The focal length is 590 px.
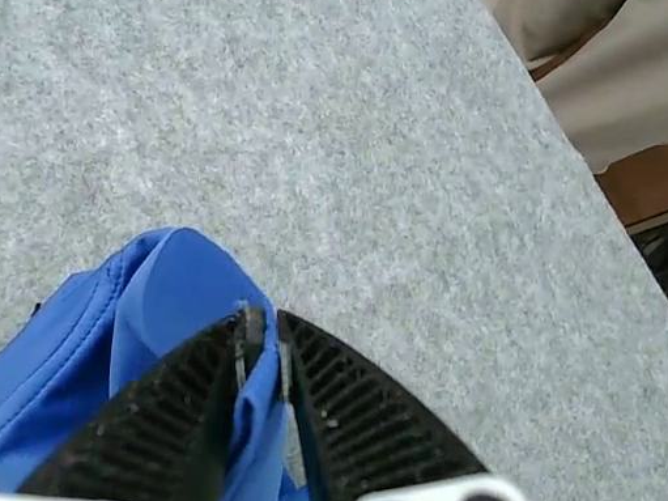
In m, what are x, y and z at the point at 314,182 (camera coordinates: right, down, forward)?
(-0.012, -0.040, 0.349)

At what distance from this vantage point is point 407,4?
0.428m

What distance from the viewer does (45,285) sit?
0.272 meters

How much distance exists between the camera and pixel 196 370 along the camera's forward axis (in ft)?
0.369

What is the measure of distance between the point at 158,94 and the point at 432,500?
0.974 ft

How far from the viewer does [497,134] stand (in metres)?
0.420

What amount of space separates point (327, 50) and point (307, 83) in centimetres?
3.2

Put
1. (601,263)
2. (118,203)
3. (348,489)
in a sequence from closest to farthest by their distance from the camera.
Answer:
1. (348,489)
2. (118,203)
3. (601,263)

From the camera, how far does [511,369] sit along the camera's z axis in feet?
1.178

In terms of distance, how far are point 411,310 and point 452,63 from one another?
19.1cm

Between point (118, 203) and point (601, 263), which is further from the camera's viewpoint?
point (601, 263)

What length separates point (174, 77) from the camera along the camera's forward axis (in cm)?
33.5

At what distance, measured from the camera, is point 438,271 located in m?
0.362

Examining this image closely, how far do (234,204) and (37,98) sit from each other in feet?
0.382

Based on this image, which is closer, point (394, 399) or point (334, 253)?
point (394, 399)

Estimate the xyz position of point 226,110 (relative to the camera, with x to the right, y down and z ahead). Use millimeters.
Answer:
(-63, -82, 341)

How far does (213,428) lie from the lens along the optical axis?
4.17 inches
